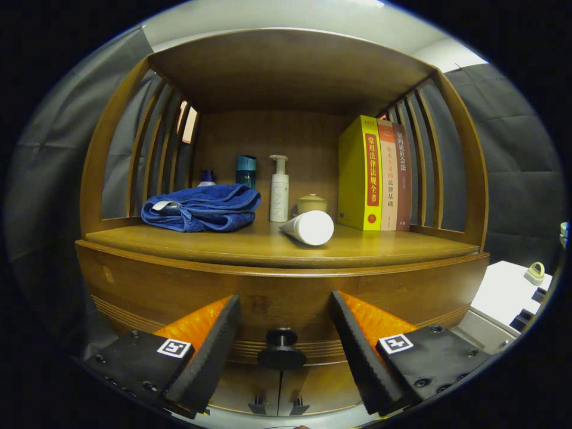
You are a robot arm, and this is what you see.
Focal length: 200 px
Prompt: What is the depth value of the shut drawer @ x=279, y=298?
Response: I'd say 146 mm.

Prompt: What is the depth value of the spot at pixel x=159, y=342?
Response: I'd say 58 mm.

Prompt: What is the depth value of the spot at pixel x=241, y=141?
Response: I'd say 589 mm.

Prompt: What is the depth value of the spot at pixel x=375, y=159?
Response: I'd say 396 mm.

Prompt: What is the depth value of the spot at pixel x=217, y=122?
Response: I'd say 574 mm.

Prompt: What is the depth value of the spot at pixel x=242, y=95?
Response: I'd say 516 mm.

